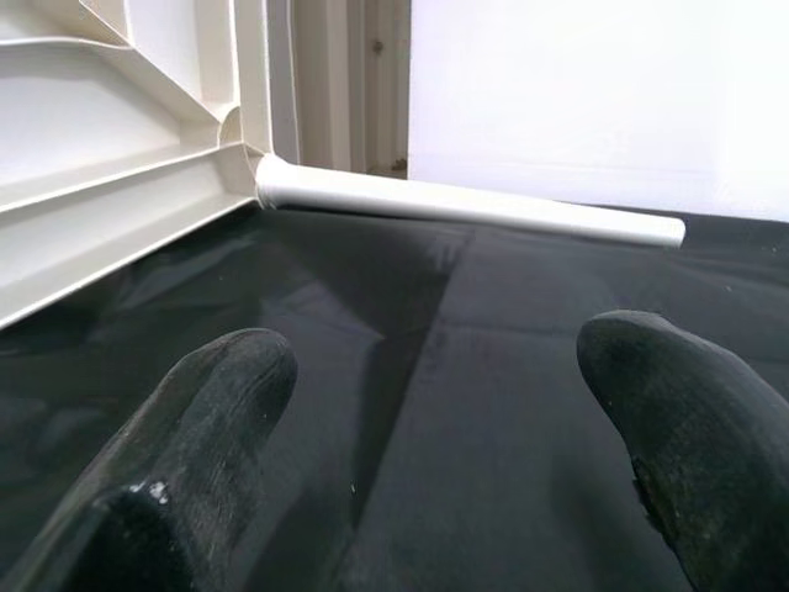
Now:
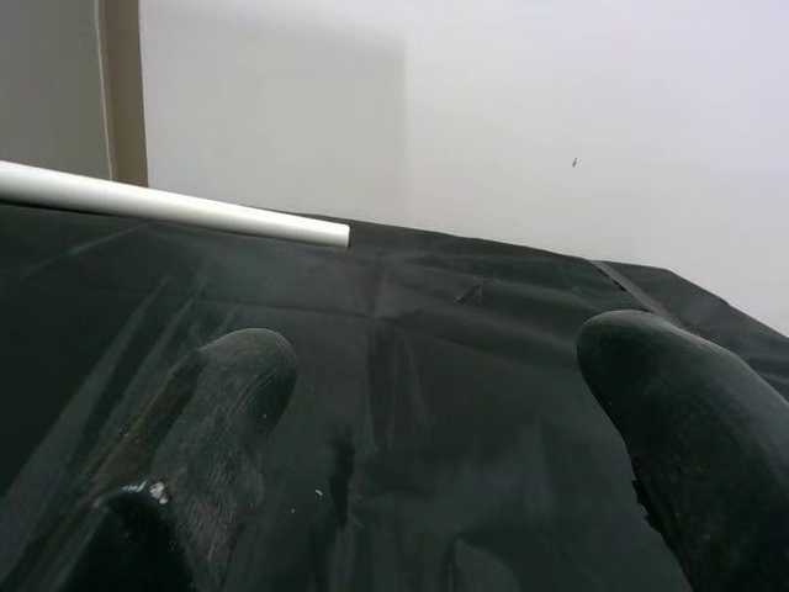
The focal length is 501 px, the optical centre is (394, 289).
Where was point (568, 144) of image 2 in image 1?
out of view
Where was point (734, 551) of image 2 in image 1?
on the gripper
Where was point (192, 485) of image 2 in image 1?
on the gripper
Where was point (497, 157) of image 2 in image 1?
out of view
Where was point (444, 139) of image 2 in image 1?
out of view
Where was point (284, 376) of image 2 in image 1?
on the gripper
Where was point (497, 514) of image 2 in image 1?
out of view
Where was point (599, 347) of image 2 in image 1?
on the gripper
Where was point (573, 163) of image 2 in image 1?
out of view
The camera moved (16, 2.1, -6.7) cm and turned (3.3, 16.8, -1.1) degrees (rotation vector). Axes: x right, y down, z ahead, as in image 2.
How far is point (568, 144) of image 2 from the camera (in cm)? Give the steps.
Match in image 1: out of view, so can't triangulate
Depth by eye ~ 60.4 cm
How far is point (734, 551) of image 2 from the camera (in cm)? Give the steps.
Match in image 1: it moves with the camera, so can't triangulate
Depth by eye ~ 6.0 cm
